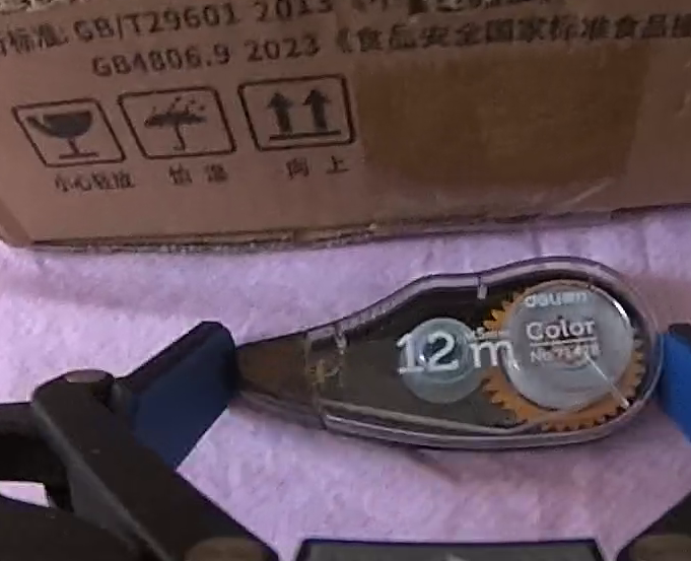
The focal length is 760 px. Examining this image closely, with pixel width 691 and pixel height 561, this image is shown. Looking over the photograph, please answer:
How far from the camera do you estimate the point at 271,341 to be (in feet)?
0.483

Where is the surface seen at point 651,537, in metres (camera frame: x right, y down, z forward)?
(0.027, 0.025, 0.064)

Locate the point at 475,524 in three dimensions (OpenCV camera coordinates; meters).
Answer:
(0.023, 0.047, 0.138)

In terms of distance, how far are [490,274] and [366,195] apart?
31 millimetres

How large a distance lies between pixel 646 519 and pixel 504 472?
0.030 meters

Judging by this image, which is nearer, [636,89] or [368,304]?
[636,89]

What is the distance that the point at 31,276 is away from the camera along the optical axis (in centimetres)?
17.7

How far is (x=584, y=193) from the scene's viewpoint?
0.517 feet

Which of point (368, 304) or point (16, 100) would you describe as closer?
point (16, 100)

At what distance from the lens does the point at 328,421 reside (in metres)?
0.143

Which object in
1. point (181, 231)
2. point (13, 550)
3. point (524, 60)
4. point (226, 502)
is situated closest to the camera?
point (13, 550)

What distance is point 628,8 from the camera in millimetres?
114

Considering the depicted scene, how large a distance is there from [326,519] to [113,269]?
0.078m

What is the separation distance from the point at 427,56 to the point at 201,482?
0.094m

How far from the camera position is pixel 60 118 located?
138 mm

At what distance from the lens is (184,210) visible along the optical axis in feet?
0.536

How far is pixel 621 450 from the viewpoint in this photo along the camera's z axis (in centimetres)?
13.9
